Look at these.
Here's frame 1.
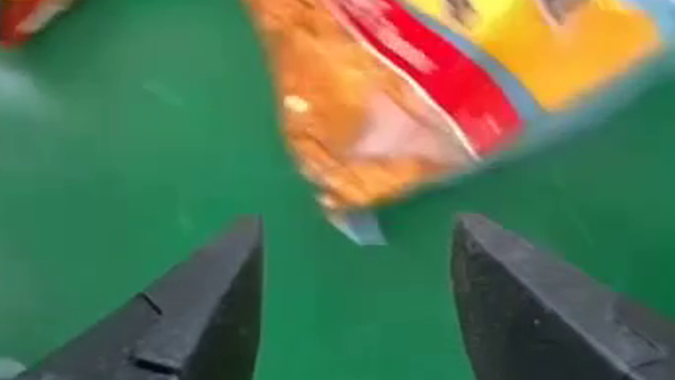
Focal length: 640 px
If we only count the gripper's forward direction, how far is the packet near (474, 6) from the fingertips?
7.3 centimetres.
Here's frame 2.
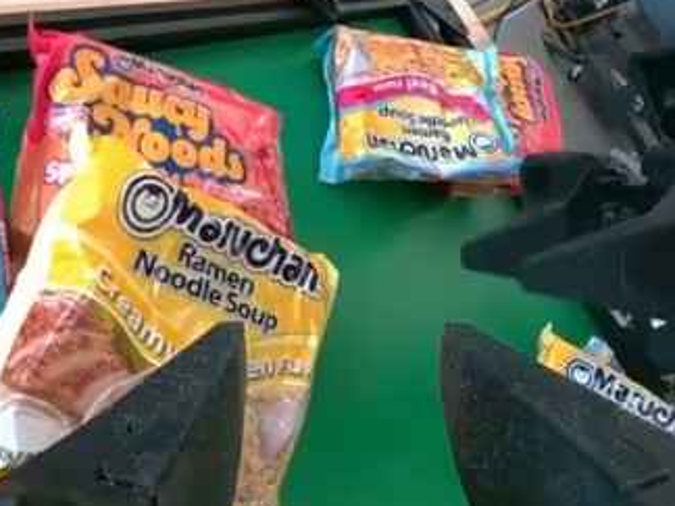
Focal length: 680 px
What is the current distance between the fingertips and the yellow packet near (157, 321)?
13.6 centimetres.
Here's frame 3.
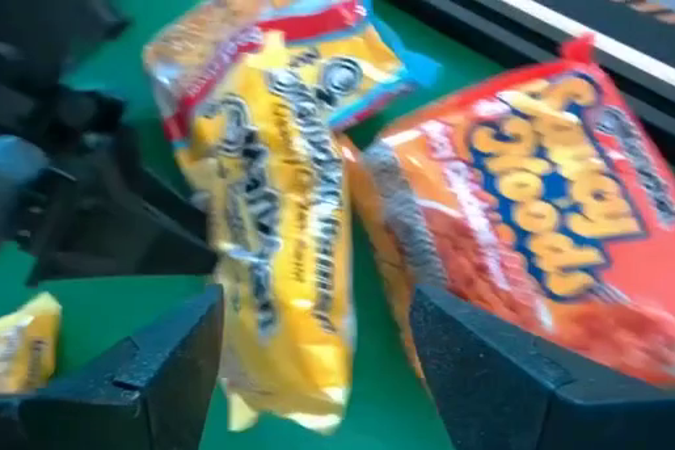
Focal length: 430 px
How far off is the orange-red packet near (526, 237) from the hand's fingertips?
9.2 centimetres.
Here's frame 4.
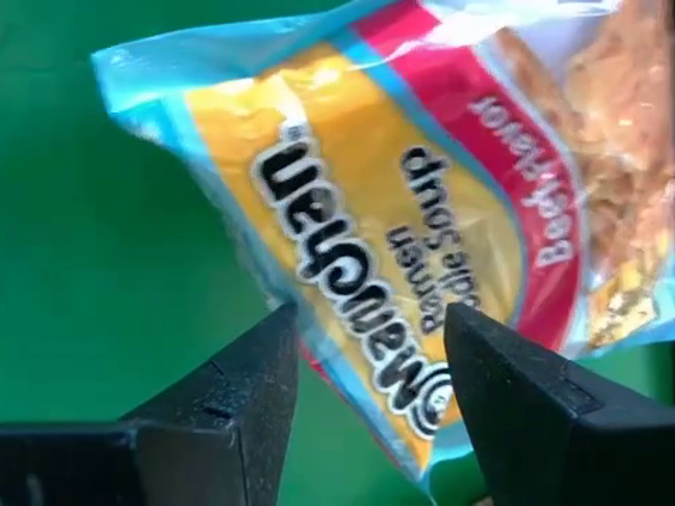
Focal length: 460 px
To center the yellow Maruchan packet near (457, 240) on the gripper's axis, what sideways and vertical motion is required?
Right by 1.8 centimetres and up by 2.1 centimetres.
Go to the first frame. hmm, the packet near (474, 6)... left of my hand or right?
Right.
